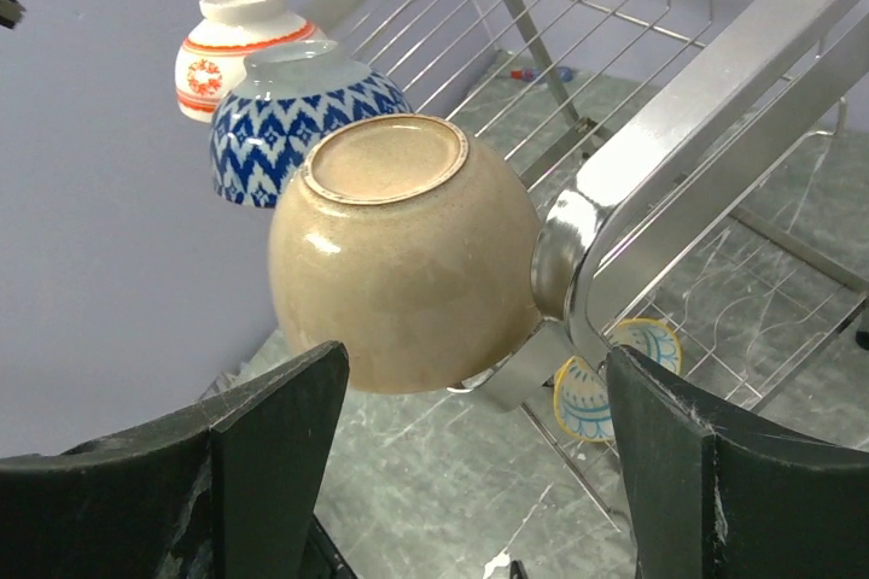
Input: How far must I translate sideways so my jaws align with the rack at pixel (655,165)? Reply in plain English.
Output: That's 5 centimetres right.
Input: what's the forward distance to the rack at pixel (655,165) from the fingertips along the gripper's pointing direction
Reply in plain English.
Output: It's 4 centimetres.
